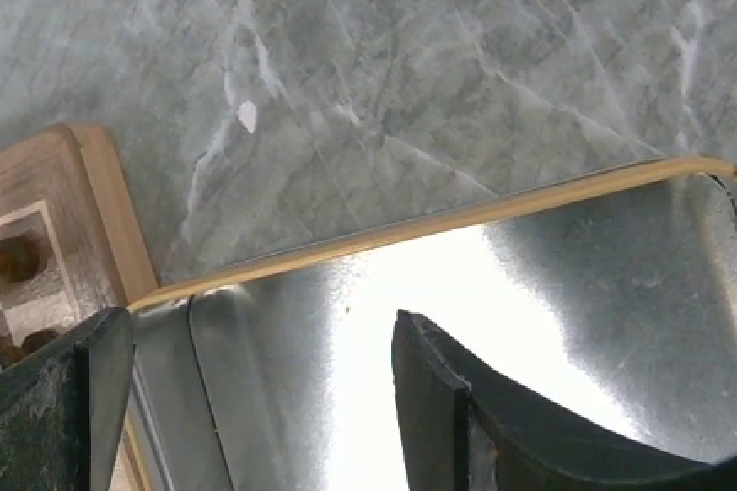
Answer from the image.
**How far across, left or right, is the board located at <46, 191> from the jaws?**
left by 3.2 in

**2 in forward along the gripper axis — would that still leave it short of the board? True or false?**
true

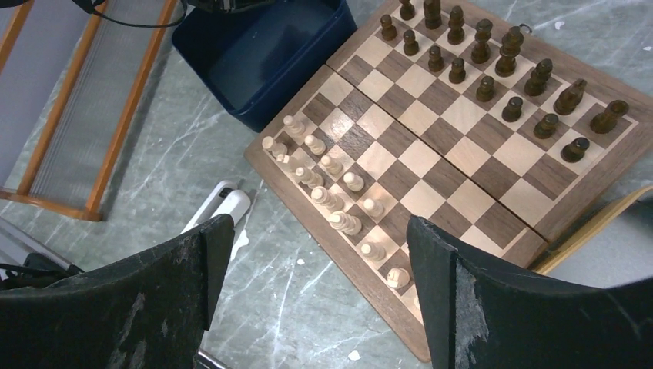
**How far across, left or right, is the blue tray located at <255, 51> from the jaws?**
left by 4.0 in

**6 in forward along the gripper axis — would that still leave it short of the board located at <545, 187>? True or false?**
false

